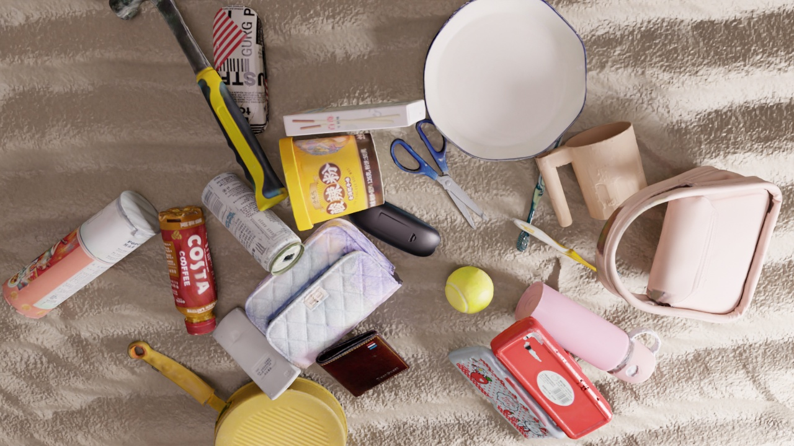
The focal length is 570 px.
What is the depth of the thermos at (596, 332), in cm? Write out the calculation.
Edges: (517, 303), (656, 363)
Actual size across the line of sight ≈ 21.2 cm
Apparent size = sqrt((656 - 517)^2 + (363 - 303)^2) = 151 px
Distance = focal length * actual size / apparent size = 570 * 21.2 / 151 = 80.0 cm
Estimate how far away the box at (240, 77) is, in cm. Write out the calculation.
Edges: (244, 5), (254, 133)
Actual size across the line of sight ≈ 16.3 cm
Apparent size = sqrt((254 - 244)^2 + (133 - 5)^2) = 128 px
Distance = focal length * actual size / apparent size = 570 * 16.3 / 128 = 72.6 cm
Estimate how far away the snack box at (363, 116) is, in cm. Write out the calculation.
Edges: (284, 125), (425, 112)
Actual size across the line of sight ≈ 17.3 cm
Apparent size = sqrt((425 - 284)^2 + (125 - 112)^2) = 142 px
Distance = focal length * actual size / apparent size = 570 * 17.3 / 142 = 69.4 cm
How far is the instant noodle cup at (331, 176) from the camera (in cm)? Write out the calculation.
Edges: (288, 137), (309, 229)
Actual size across the line of sight ≈ 12.1 cm
Apparent size = sqrt((309 - 288)^2 + (229 - 137)^2) = 94 px
Distance = focal length * actual size / apparent size = 570 * 12.1 / 94 = 73.4 cm
